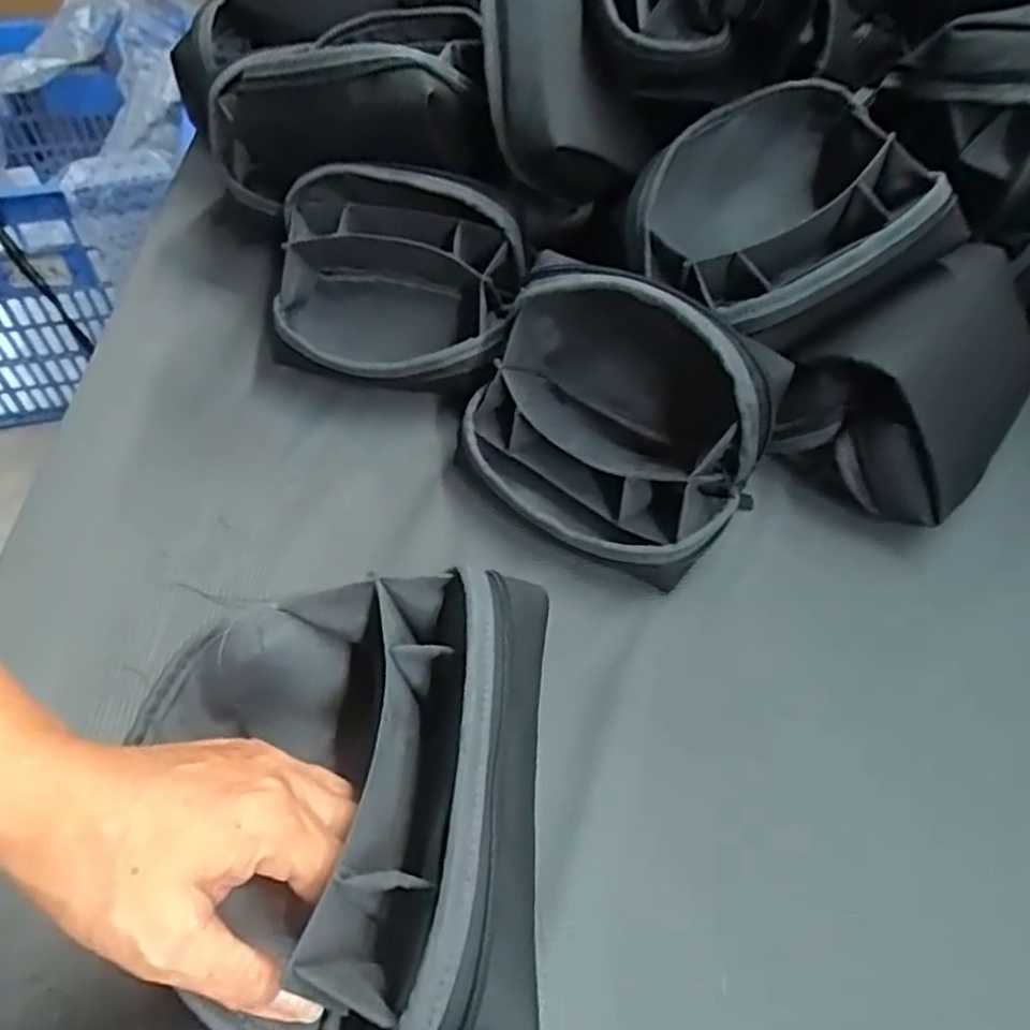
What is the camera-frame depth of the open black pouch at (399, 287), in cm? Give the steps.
Edge pixels: (280, 272), (527, 272)
Actual span parallel to the image plane ≈ 16.2 cm
Span in the image = 527 - 280 = 247 px
Focal length ≈ 730 px
Depth = focal length · actual span / span in the image = 730 · 16.2 / 247 = 47.9 cm
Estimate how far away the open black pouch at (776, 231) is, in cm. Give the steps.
Edge pixels: (652, 280), (893, 137)
Actual span parallel to the image plane ≈ 16.1 cm
Span in the image = √((893 - 652)² + (280 - 137)²) = 280 px
Depth = focal length · actual span / span in the image = 730 · 16.1 / 280 = 42.0 cm
